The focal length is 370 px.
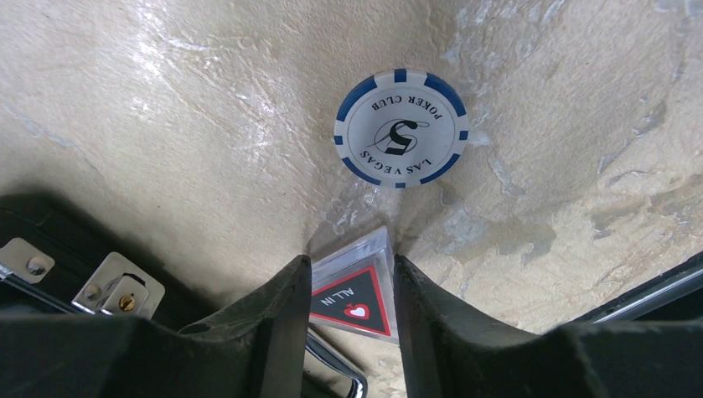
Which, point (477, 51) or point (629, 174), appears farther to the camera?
point (629, 174)

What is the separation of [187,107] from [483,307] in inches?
5.96

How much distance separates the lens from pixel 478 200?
0.128 metres

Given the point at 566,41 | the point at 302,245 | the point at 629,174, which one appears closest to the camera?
the point at 566,41

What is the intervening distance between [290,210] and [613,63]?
0.109 m

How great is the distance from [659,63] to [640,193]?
1.89 inches

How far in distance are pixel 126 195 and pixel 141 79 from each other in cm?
5.2

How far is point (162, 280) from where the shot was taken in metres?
0.172

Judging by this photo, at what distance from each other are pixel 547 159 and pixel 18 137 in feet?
0.570

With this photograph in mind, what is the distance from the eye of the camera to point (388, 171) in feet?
0.389

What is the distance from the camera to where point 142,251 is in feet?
0.520

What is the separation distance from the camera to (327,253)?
0.499ft

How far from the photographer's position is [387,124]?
4.22 inches

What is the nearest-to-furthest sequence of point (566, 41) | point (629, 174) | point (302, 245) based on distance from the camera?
point (566, 41) → point (629, 174) → point (302, 245)

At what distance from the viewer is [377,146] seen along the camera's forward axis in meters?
0.112

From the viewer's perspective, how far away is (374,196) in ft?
0.425

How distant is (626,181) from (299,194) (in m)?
0.111

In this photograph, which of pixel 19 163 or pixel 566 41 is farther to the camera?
pixel 19 163

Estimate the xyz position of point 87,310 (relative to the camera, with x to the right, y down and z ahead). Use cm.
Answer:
(-9.3, 3.9, 12.8)

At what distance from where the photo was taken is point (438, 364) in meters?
0.070

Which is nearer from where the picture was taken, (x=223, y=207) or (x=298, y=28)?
(x=298, y=28)

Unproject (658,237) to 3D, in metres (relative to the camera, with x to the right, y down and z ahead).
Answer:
(0.117, 0.015, 0.135)

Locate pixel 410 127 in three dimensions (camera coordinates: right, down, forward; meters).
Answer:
(0.018, -0.021, 0.107)
